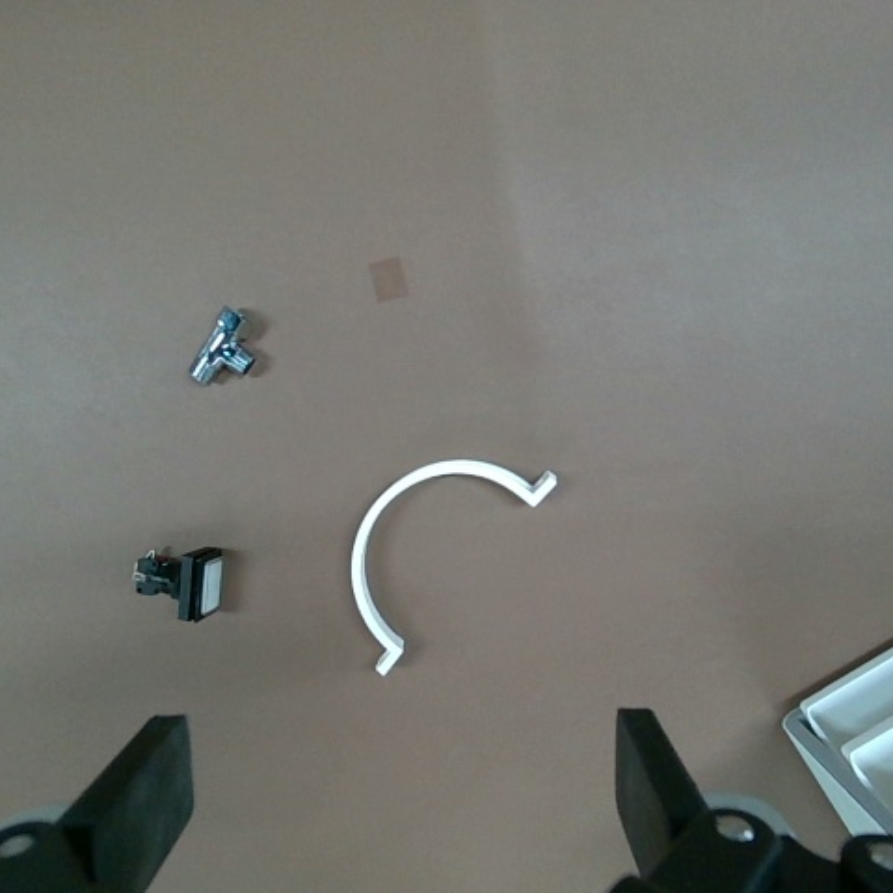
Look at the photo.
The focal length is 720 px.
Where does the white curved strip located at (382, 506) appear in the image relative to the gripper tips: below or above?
Above

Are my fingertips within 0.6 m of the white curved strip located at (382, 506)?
Yes

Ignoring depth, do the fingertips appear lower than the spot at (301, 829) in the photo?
No

